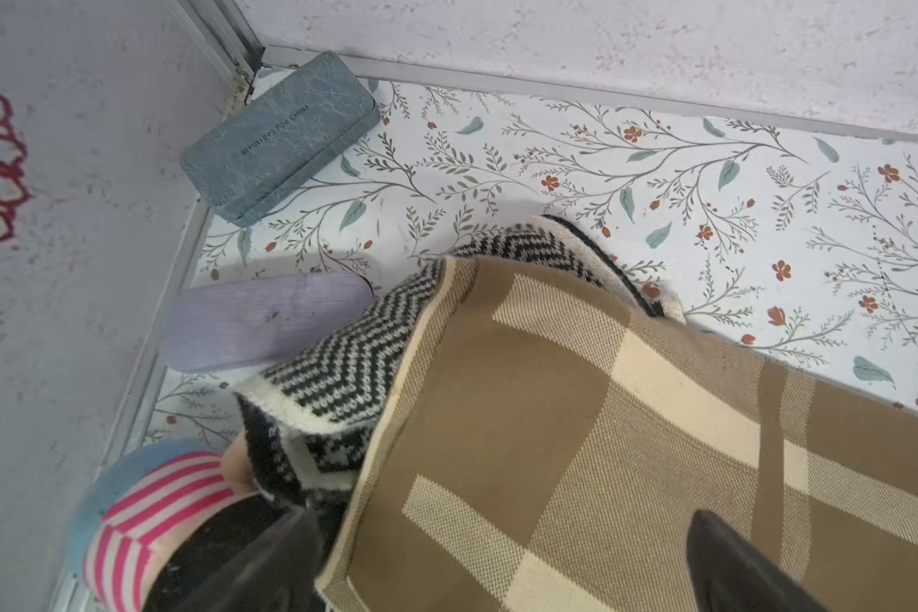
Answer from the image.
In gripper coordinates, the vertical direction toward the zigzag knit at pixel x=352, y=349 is down.
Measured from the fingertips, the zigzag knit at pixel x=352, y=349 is 16.3 cm away.
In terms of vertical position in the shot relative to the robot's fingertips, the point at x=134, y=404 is further up.
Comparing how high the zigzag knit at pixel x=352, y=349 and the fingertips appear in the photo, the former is higher.
